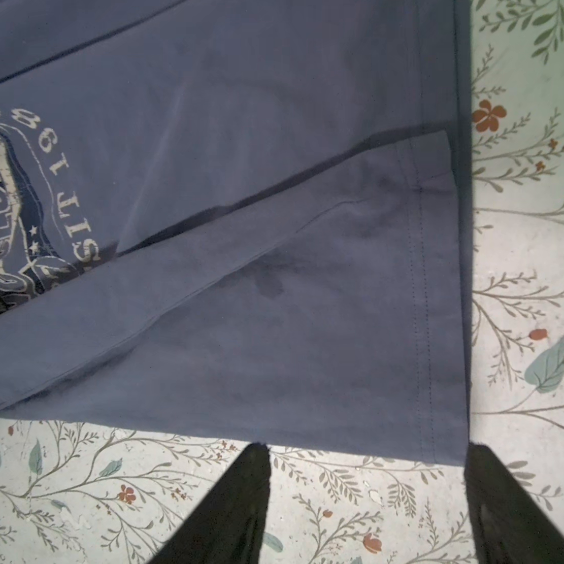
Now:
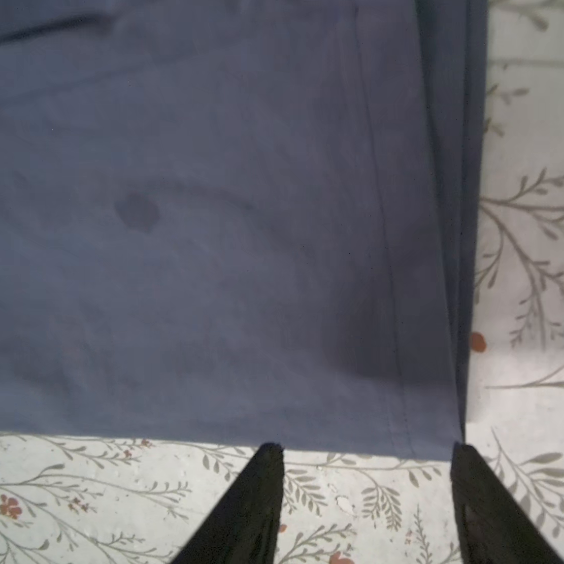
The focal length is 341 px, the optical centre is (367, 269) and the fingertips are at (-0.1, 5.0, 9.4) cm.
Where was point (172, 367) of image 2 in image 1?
[270, 392]
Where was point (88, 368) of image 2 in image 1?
[209, 384]
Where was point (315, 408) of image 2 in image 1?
[369, 427]
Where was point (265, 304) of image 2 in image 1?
[341, 355]
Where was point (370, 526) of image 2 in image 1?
[393, 513]
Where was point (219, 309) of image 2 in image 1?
[308, 355]
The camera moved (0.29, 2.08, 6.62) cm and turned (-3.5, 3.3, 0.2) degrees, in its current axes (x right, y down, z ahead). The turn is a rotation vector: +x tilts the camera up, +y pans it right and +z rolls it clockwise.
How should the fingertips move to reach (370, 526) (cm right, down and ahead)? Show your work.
In image 1: (393, 513)
Lens distortion: small
With the camera's turn undone = (393, 513) rotated by (3.5, -3.3, -0.2) degrees = (373, 482)
Shift in y = 482 − 526 = -44 px
Pixels from centre = 482 − 269 = 213 px
Depth = (focal length × move down − pixels from centre × move ahead) / shift = (341 × 2.08 − 213 × 6.62) / (-44) = (709.28 − 1410.06) / (-44) = -700.78 / (-44) = 15.9 cm
Right of the camera ≈ 0.1 cm
Down from the camera ≈ 11.2 cm
Offset = (right, down, depth) − fingertips = (0.1, 11.2, 15.9) − (-0.1, 5.0, 9.4) = (0.2, 6.2, 6.5) cm
Would the fingertips close on that exact spot? no
